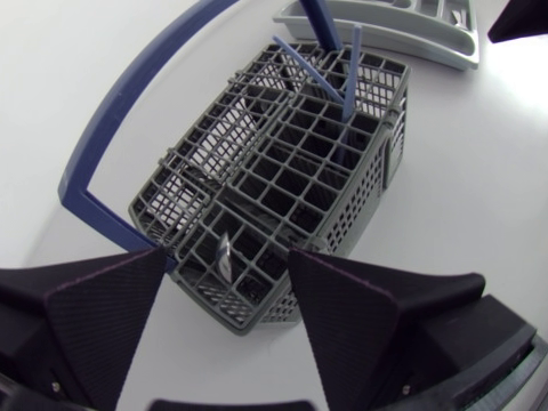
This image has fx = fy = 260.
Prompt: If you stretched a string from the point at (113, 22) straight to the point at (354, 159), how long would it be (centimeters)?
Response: Somewhere around 59 cm.

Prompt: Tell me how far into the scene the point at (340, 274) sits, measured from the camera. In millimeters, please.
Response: The depth is 68 mm.

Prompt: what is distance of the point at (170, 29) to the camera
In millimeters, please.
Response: 90 mm, roughly.

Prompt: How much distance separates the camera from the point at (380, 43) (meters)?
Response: It's roughly 0.32 m from the lens.

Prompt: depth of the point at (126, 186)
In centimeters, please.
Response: About 41 cm.

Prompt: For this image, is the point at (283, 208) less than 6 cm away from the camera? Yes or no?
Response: no

